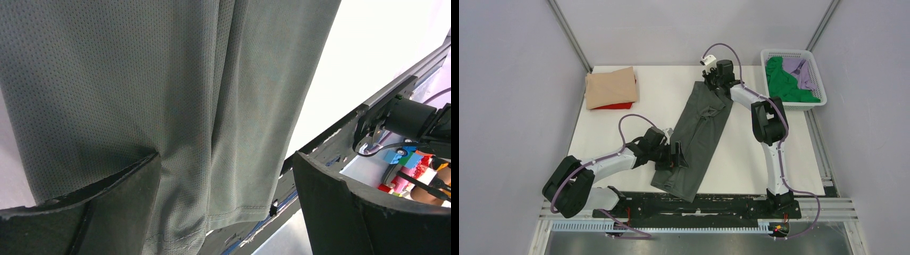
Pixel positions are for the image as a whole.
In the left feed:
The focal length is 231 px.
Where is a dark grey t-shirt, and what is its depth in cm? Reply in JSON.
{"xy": [159, 79], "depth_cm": 12.4}
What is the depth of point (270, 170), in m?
0.23
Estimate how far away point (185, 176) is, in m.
0.16
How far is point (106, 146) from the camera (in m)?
0.12
